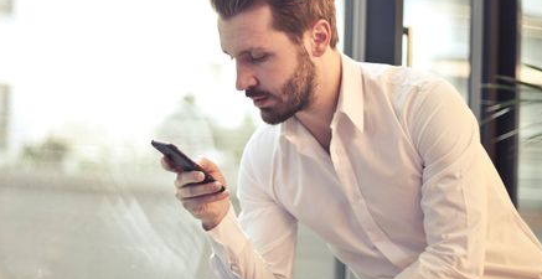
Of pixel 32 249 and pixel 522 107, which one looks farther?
pixel 522 107

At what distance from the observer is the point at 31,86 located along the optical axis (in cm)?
194

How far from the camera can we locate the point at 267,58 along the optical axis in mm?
1761

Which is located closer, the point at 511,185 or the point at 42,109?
the point at 42,109

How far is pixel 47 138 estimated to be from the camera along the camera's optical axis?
1.98 meters

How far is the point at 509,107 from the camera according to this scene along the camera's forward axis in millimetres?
3849

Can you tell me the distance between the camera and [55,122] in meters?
2.00

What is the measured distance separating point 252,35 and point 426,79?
0.38 meters

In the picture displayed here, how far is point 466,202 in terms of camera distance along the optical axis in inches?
67.6

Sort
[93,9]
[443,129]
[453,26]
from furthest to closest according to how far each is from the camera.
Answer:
1. [453,26]
2. [93,9]
3. [443,129]

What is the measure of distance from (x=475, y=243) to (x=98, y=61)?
3.20ft

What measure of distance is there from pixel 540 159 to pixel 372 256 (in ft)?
8.67

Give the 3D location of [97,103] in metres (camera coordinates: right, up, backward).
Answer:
(-0.41, 0.09, -2.12)

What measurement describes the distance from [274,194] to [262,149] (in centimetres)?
10

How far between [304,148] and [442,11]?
5.67ft

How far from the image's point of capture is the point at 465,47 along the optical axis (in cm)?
376

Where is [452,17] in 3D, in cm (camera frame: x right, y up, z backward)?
(72, 49, -362)

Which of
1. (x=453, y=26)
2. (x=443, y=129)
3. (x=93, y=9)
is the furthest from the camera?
(x=453, y=26)

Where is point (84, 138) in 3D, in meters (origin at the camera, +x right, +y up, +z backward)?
(-0.44, 0.00, -2.08)

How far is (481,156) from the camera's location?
1798mm

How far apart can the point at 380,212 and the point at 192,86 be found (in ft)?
2.47

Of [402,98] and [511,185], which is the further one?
[511,185]

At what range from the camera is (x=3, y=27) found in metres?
1.87
